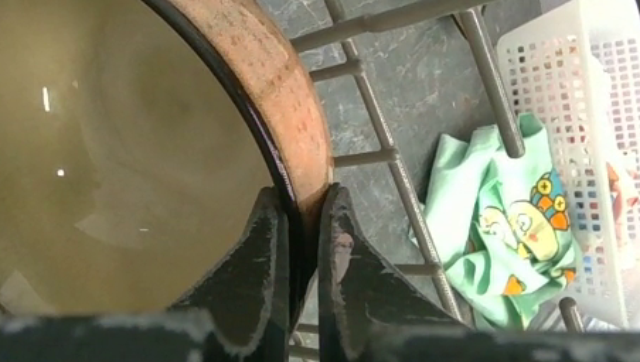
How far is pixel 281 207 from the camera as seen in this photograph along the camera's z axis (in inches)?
4.88

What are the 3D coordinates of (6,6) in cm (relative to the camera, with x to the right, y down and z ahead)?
(-8.7, -4.8, 16.4)

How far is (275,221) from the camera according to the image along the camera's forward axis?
0.381 ft

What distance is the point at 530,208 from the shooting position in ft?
1.819

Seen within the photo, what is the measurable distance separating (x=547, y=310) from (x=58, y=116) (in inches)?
20.09

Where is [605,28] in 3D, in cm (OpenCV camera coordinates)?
(35.1, -18.7, 73.9)

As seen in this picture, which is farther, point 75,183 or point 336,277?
point 75,183

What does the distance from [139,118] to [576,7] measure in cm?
47.9

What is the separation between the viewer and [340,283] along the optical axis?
0.089 m

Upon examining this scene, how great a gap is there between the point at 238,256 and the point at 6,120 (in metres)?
0.125

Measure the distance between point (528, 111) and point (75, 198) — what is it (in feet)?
1.666

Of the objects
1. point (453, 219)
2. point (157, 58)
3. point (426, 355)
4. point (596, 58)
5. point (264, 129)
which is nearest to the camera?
point (426, 355)

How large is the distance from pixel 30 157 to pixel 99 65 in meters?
0.039

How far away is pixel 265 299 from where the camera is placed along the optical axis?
0.272 feet

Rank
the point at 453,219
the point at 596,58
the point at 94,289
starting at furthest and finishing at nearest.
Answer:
the point at 596,58
the point at 453,219
the point at 94,289

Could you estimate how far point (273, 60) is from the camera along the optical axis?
130 millimetres

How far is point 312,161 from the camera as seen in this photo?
0.134 metres

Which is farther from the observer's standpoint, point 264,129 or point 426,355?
point 264,129

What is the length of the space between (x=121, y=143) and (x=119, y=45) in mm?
34

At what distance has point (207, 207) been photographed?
0.631ft

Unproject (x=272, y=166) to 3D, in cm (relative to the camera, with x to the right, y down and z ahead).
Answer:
(-1.0, -0.3, 12.3)

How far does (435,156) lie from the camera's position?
0.522 meters
